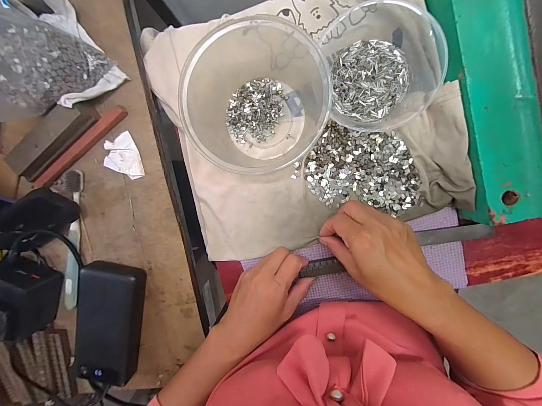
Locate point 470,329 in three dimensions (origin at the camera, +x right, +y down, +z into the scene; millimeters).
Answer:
(193, 122, 228)

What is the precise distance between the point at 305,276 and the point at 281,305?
0.210ft

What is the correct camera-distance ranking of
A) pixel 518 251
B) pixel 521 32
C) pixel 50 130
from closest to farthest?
pixel 521 32 < pixel 50 130 < pixel 518 251

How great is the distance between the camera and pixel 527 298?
1050mm

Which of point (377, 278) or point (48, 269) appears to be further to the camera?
point (48, 269)

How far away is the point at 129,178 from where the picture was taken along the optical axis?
0.948 ft

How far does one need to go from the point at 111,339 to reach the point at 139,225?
0.474 ft

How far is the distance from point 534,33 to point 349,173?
188 millimetres

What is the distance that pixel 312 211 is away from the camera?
29.8 cm

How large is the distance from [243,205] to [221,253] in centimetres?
7.6

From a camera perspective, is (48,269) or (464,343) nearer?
(464,343)

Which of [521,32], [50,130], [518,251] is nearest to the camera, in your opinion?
[521,32]

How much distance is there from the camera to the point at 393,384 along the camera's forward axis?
210mm

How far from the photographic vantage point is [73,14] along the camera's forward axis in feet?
0.860

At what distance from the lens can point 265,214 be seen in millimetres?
305

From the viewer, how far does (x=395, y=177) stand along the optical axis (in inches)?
10.78

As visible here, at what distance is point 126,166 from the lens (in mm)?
282

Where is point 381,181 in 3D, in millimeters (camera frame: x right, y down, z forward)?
(130, -25, 278)

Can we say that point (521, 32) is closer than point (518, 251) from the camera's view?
Yes

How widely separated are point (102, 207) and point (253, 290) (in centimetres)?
21.8

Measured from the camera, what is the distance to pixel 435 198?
272 mm

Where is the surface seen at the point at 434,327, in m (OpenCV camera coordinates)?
(0.151, 0.115, 0.218)

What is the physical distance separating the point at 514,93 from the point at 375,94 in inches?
4.63
